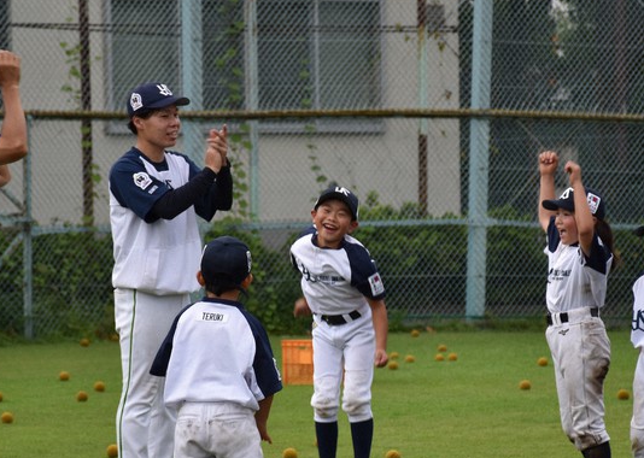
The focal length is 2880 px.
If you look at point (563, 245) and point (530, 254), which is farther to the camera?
point (530, 254)

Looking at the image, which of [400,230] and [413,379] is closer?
[413,379]

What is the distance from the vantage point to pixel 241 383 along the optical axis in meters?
13.1

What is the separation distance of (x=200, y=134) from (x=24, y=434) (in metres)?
14.0

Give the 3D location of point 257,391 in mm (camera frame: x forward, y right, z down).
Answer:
(13221, -296, 745)

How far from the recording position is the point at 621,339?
36761mm

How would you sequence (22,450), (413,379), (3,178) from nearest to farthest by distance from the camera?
(3,178) < (22,450) < (413,379)

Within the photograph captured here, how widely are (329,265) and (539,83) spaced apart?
2222cm

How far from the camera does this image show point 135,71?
39873 millimetres

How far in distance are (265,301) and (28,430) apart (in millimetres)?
14026

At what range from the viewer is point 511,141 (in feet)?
128

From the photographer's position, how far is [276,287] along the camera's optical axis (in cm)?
3819

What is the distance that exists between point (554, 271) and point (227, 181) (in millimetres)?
2170

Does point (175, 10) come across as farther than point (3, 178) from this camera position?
Yes

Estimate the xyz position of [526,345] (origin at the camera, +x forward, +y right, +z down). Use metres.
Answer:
(35.74, 2.54, 1.45)

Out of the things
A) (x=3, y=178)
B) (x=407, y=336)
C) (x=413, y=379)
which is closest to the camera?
(x=3, y=178)

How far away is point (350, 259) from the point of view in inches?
694

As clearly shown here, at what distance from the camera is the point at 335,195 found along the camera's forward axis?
17614mm

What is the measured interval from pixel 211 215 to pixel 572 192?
2.33m

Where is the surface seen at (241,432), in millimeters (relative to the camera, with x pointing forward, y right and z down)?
(12993, -362, 917)

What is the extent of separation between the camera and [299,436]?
75.5ft

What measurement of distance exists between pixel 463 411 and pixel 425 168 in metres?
14.1

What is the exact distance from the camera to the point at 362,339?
17.9m
